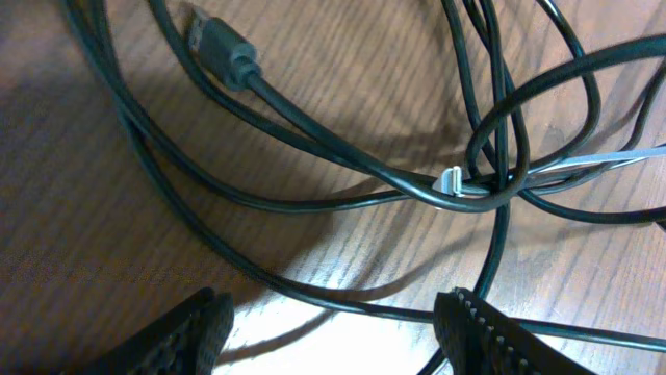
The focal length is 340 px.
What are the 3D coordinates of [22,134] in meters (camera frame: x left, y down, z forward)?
(0.090, -0.015, 0.096)

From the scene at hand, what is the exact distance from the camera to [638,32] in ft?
0.697

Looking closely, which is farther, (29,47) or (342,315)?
(342,315)

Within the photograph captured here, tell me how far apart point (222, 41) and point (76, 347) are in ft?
0.341

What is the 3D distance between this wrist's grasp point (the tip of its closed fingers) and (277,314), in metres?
0.038

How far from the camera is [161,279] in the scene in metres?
0.110

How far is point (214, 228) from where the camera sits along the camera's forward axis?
0.116 metres

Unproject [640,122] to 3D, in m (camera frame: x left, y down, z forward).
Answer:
(-0.192, -0.041, 0.210)

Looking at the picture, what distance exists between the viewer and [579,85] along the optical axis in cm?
19.1

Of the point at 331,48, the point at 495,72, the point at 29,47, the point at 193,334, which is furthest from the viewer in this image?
the point at 495,72

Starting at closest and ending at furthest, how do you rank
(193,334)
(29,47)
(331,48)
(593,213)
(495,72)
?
(193,334)
(29,47)
(331,48)
(495,72)
(593,213)

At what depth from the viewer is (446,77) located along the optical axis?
0.154 metres

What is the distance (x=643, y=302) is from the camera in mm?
214

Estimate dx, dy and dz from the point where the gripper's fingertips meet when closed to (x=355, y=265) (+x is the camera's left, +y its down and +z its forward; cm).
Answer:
(-0.9, -0.3, 4.1)

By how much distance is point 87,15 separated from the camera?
10.2 cm

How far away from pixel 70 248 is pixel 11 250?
13 millimetres

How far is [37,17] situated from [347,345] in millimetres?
150

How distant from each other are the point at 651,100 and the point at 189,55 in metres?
0.272

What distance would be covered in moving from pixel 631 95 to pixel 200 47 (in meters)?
0.250

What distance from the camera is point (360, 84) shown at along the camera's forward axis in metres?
0.138

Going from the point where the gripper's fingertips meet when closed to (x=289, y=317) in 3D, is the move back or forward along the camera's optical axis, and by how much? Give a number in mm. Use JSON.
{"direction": "forward", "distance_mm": 31}

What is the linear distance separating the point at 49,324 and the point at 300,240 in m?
0.080

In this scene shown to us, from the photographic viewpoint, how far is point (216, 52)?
10.9 centimetres

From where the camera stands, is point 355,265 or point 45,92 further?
point 355,265

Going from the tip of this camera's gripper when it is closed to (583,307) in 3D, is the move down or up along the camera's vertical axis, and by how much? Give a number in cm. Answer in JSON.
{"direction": "down", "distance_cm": 3.5}

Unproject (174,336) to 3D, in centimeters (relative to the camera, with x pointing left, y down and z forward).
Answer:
(3.2, 3.0, 6.7)

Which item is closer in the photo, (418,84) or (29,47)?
(29,47)
